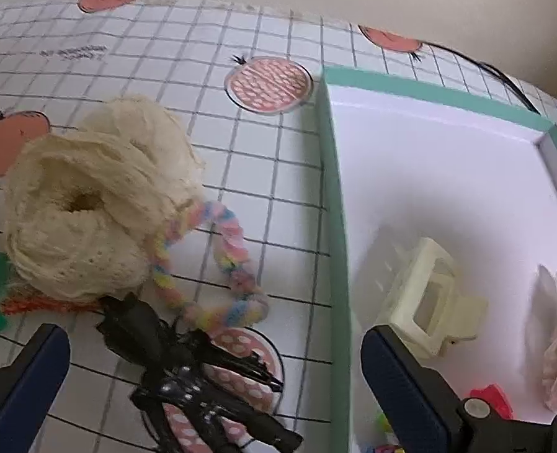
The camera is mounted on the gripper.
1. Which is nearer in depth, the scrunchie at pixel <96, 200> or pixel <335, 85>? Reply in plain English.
The scrunchie at pixel <96, 200> is in front.
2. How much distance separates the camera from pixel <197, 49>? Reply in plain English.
The depth is 284mm.
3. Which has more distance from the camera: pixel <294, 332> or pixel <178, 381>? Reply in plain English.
The more distant is pixel <294, 332>.
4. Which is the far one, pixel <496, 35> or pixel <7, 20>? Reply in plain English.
The more distant is pixel <496, 35>.
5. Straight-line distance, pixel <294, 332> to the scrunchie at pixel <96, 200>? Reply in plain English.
They're about 115mm apart.
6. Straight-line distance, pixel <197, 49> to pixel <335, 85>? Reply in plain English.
Estimated: 119mm.
